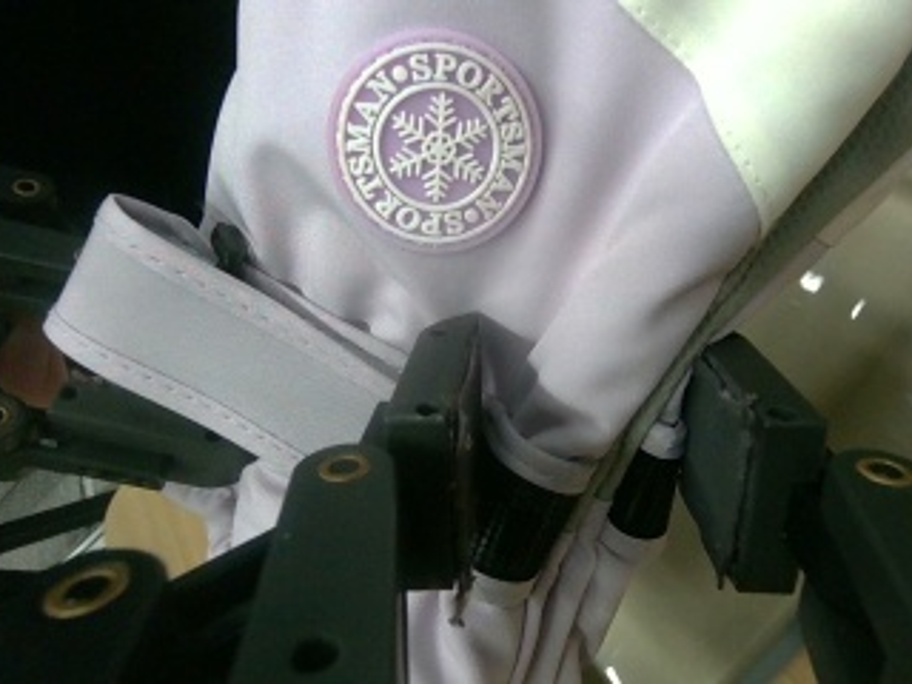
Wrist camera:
The round snowflake badge — how wide is it in reality? Just about 1.1in.
How far does the camera sit from the round snowflake badge? 3.3in, roughly.
